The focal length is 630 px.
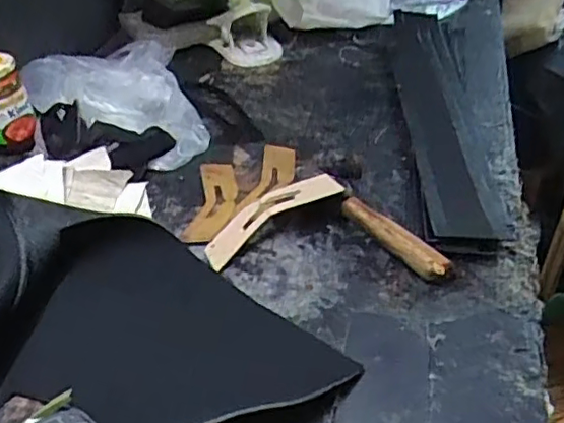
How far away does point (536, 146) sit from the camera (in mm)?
1270

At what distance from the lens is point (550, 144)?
1.28m

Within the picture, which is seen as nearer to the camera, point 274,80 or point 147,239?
point 147,239

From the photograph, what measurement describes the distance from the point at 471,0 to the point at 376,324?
0.71 m

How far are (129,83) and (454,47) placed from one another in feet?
1.57

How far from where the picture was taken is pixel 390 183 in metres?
0.68

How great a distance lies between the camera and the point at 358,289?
55.4cm

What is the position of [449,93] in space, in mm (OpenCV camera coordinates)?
(215, -152, 803)

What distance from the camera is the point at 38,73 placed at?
0.79m

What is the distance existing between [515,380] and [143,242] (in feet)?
1.09

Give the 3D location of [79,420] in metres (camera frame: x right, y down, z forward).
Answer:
(-0.140, 0.144, 0.430)

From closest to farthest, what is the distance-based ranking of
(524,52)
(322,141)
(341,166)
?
(341,166) < (322,141) < (524,52)

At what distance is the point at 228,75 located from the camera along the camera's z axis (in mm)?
875

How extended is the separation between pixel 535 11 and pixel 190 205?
0.90 metres

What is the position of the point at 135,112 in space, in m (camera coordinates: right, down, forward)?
(-0.185, -0.125, 0.790)

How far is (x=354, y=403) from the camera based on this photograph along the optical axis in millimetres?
464

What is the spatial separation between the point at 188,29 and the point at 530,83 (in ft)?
2.27

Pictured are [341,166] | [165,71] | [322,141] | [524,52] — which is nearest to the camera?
[341,166]

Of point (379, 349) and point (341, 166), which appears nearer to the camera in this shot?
point (379, 349)

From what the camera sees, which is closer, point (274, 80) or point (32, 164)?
point (32, 164)

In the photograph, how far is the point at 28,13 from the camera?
819 mm

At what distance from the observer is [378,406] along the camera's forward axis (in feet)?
1.52

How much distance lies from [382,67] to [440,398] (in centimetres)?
54.2
